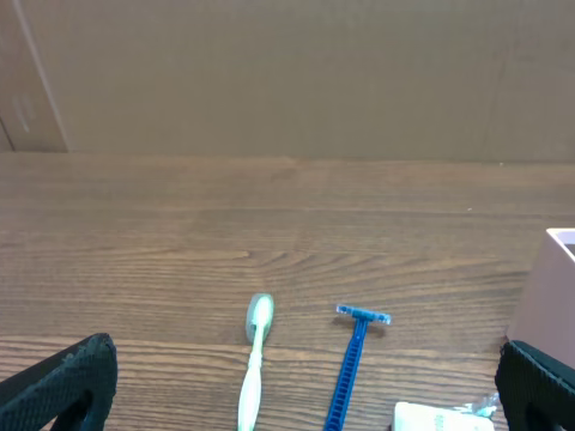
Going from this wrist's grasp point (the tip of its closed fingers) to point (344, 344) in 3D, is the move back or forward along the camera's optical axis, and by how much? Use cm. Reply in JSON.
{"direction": "forward", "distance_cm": 20.7}

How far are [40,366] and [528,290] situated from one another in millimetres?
299

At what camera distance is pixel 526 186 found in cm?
51.7

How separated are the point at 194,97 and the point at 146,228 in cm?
23.0

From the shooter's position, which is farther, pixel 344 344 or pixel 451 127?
pixel 451 127

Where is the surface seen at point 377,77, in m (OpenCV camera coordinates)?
(0.128, -0.195, 0.540)

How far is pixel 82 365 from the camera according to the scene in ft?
0.274

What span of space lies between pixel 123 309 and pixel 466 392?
0.921 ft

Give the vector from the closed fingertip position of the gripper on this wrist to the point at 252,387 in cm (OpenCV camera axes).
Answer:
(-2.8, 7.9, 16.2)

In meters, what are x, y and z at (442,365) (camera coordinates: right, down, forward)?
(0.115, 0.112, 0.281)

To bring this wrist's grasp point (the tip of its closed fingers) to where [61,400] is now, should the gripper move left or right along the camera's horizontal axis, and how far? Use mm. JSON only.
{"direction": "left", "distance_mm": 48}

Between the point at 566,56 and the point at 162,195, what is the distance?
0.572m

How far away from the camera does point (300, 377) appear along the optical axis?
0.278m

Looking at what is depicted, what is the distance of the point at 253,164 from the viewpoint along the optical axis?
1.960 feet

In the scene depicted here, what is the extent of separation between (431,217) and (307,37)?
290mm

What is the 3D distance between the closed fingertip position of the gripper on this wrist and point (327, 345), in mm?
219

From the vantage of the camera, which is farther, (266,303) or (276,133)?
(276,133)

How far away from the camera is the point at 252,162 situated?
60.7cm

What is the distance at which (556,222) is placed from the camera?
1.440 ft

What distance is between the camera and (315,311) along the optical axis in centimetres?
33.2

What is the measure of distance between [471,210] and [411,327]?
0.220 m

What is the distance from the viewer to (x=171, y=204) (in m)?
0.501

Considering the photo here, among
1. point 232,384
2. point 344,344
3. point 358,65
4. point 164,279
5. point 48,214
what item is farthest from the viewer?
point 358,65

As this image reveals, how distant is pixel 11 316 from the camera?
0.342m

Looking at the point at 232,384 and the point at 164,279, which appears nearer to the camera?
the point at 232,384

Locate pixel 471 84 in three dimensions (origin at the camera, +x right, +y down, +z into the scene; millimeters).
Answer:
(259, -185, 532)

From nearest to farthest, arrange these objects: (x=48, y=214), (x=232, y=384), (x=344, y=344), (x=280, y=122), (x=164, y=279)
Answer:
(x=232, y=384), (x=344, y=344), (x=164, y=279), (x=48, y=214), (x=280, y=122)
